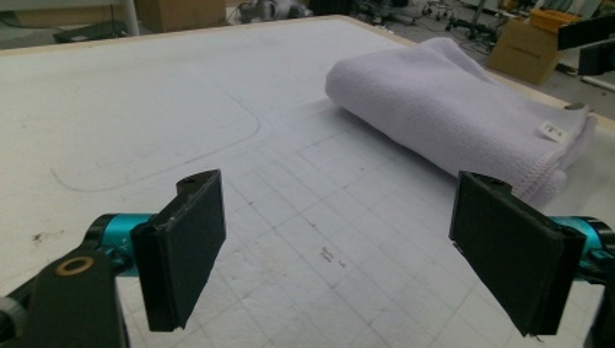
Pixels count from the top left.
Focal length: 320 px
> How far is pixel (248, 277) from where the picture was taken? Answer in a sentence.
It's 15.6 cm away.
> Pixel (549, 309) or pixel (322, 145): which one is nearer the camera? Tell me briefly.
Pixel (549, 309), I think.
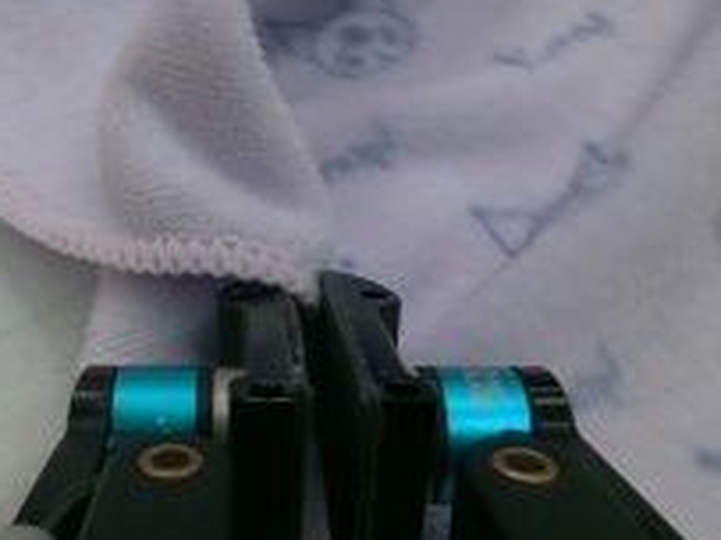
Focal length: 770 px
> How far is the hemmed towel at pixel (538, 90) from where the picture was taken? Answer in a sentence.
It's 14.2 cm away.
> Pixel (605, 353) or pixel (23, 1): which one is nearer the camera? Tell me briefly.
Pixel (605, 353), I think.
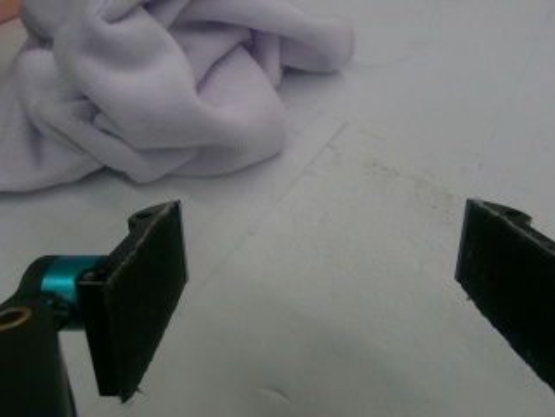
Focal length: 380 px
> How far is pixel (540, 152) from where the picture was taken? Answer in a sentence.
It's 19.8 cm away.
> Pixel (101, 355) or pixel (96, 200): which one is nearer the camera? Tell me briefly.
Pixel (101, 355), I think.
